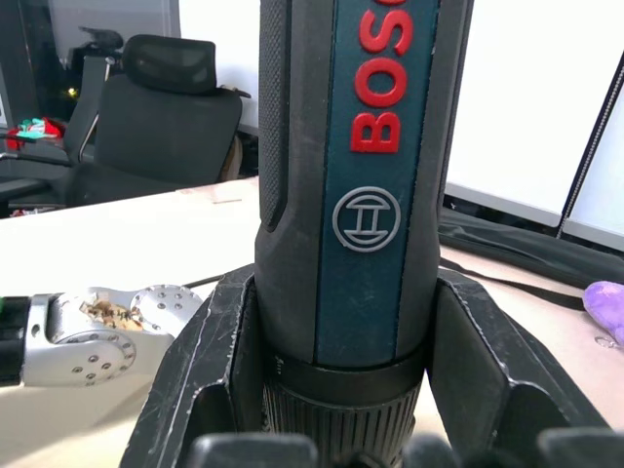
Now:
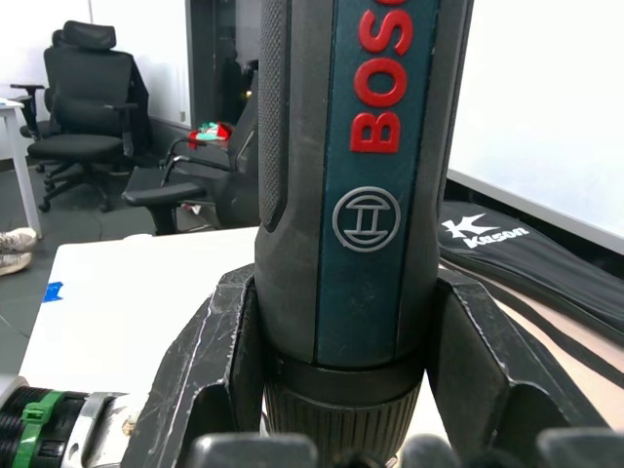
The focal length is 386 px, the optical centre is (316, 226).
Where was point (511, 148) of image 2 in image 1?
hidden
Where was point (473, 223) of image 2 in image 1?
hidden
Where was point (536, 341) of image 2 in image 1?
on the gripper
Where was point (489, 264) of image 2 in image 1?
hidden
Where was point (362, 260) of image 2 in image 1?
moved
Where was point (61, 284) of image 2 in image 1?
out of view
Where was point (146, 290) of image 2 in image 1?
[20, 260]
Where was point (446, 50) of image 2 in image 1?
on the gripper
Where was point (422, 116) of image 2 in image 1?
on the gripper
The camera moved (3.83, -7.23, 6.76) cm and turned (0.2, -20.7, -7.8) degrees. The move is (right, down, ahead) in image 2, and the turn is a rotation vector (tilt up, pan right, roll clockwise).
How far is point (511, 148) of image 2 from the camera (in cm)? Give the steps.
Match in image 1: hidden, so can't triangulate
Estimated depth ≈ 87.8 cm
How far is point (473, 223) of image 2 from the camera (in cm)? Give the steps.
Match in image 1: hidden, so can't triangulate
Estimated depth ≈ 70.8 cm
